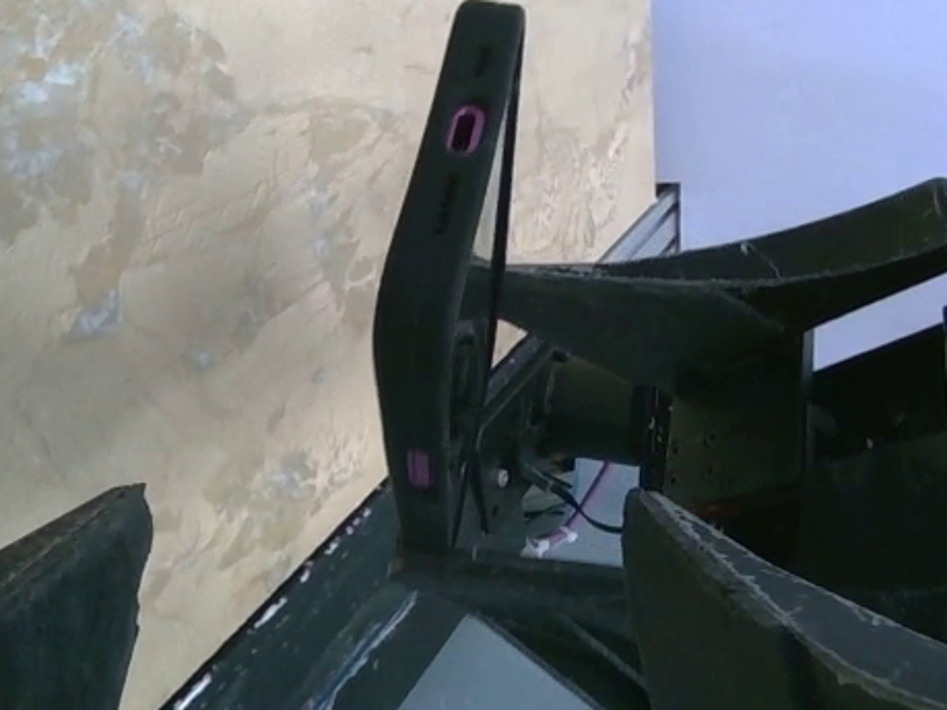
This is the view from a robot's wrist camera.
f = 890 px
### How far sideways must you move the gripper to be aligned with the phone at (428,333)?
right by 0.3 inches

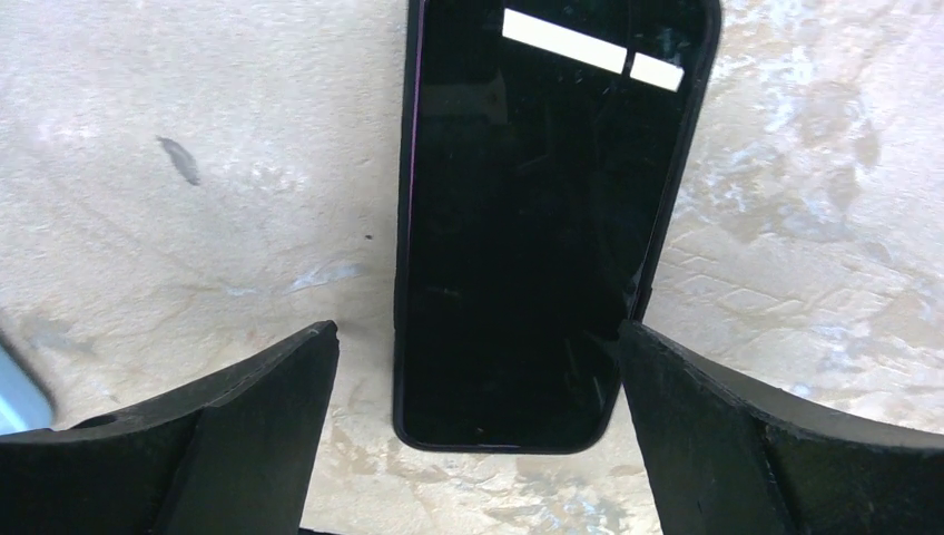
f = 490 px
### How far sideways must you move the gripper to be aligned with the phone at (556,84)?
right by 0.9 inches

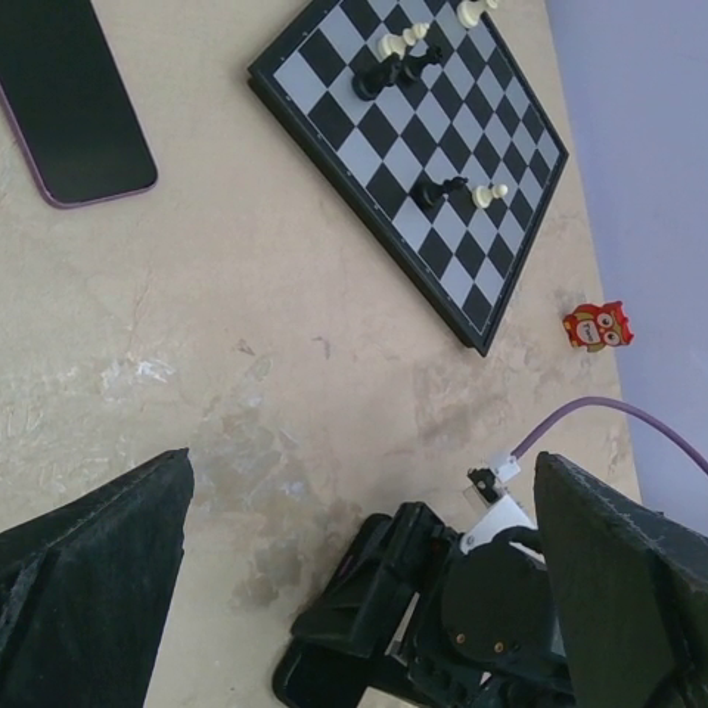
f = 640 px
### How far sideways must you move the gripper to be aligned with the phone at (40,36)?
left by 7.5 inches

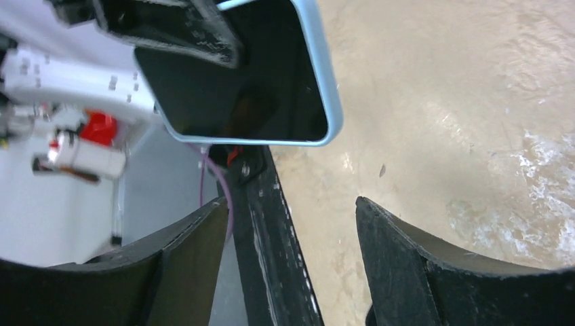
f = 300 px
### How far sideways must you move the gripper to be aligned with the phone at (266,102)?
left by 0.5 inches

